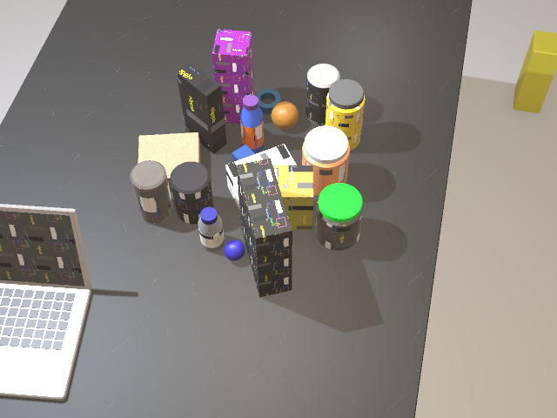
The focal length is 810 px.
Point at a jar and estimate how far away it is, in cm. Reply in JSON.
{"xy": [338, 217], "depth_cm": 144.6}
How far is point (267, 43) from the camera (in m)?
1.841
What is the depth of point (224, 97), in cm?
164.7
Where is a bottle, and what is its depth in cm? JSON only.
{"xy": [251, 124], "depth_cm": 158.9}
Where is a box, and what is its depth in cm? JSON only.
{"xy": [265, 226], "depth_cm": 132.5}
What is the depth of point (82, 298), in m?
1.471
